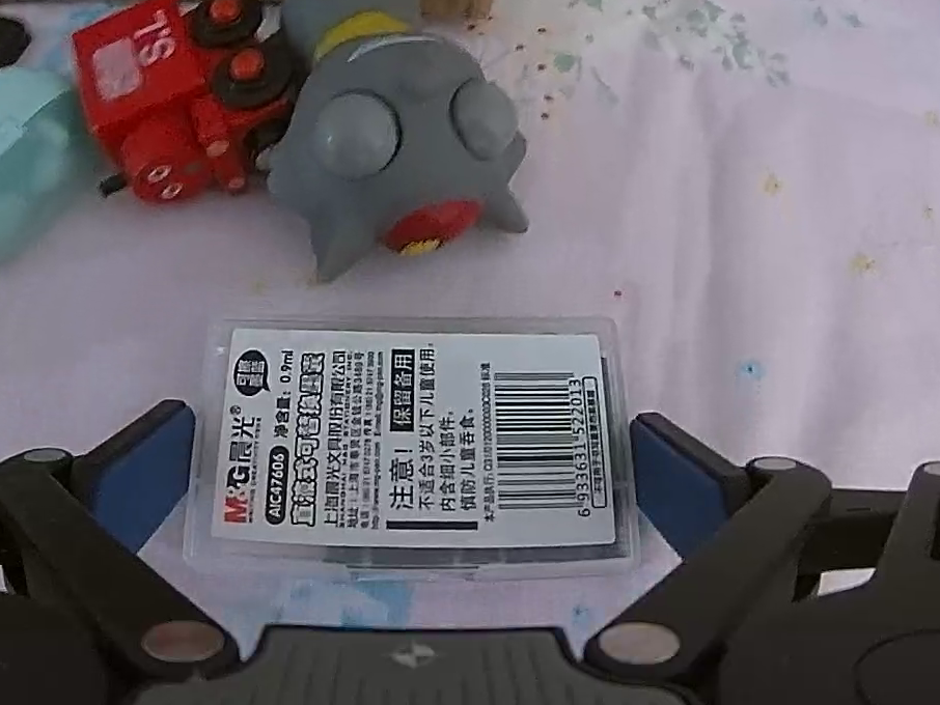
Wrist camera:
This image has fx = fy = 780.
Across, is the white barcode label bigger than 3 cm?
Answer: Yep.
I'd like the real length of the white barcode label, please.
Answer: About 8 cm.
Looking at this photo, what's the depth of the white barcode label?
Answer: About 15 cm.
